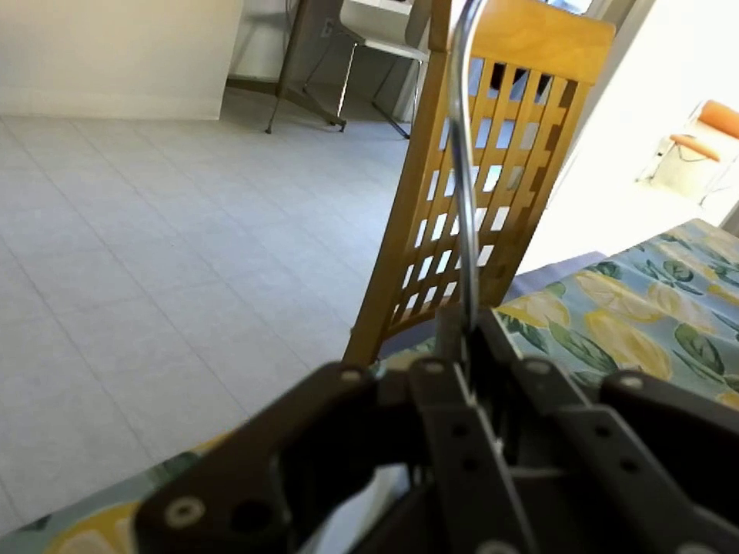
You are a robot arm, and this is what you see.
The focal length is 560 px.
Q: Which has the lower depth value, the point at (369,482) or the wooden chair located at (399,231)?
A: point at (369,482)
Q: How far is the point at (660,522) from where the picture was taken? Use m. Just the number.
A: 0.07
Q: What's the range from the camera to the point at (414,67)? Use m. Just the number.
A: 3.52
Q: Could you estimate how far the point at (272,394) is from the camera? Use m. Just the number.
A: 1.31
Q: How much greater is the camera distance to the point at (88,41) than to the point at (145,213)? Use m. Just the number.
A: 0.27
